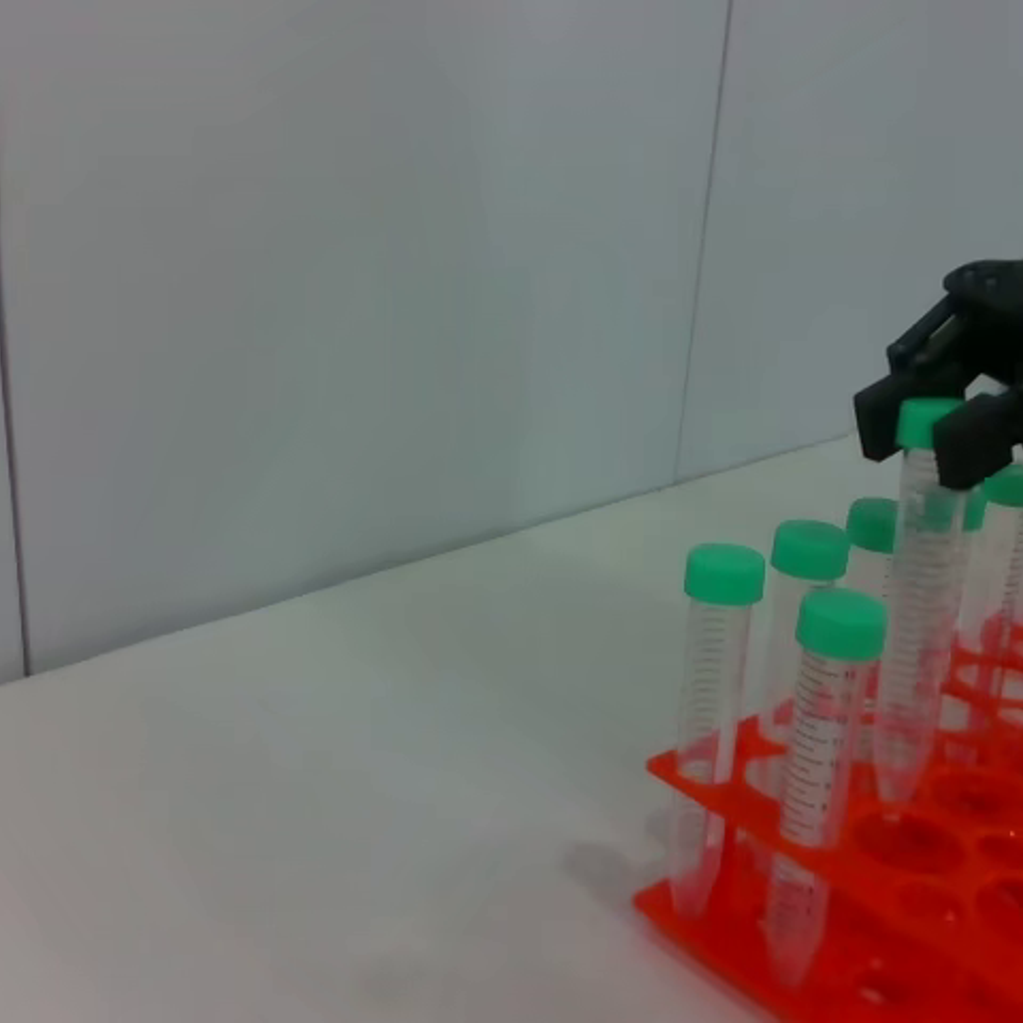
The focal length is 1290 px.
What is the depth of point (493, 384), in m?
0.640
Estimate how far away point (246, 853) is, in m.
0.406
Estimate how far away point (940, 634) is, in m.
0.350
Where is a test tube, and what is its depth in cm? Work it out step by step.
Pixel: (917, 619)
Opposite edges: (906, 803), (937, 399)
Span in pixels = √((937 − 906)² + (803 − 399)²) = 405 px
Real span ≈ 11.2 cm
Distance = focal length × real span ÷ span in pixels = 1290 × 11.2 ÷ 405 = 35.7 cm
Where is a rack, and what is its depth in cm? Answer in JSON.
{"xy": [1019, 864], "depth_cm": 34.1}
